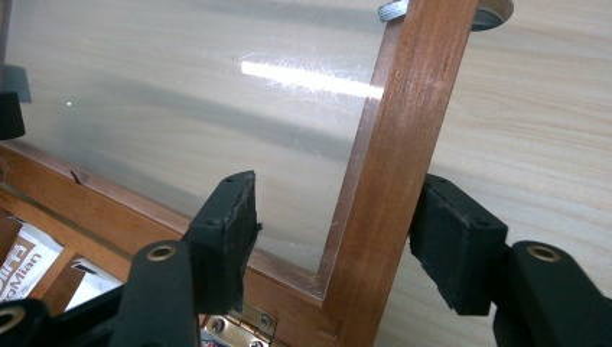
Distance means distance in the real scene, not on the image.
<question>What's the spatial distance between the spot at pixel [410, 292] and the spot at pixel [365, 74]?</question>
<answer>approximately 0.144 meters</answer>
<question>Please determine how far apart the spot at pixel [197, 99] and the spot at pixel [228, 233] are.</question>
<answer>approximately 0.194 meters</answer>
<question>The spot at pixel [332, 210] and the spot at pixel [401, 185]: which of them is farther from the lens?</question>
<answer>the spot at pixel [332, 210]</answer>
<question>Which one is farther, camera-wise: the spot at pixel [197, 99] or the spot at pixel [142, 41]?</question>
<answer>the spot at pixel [142, 41]</answer>
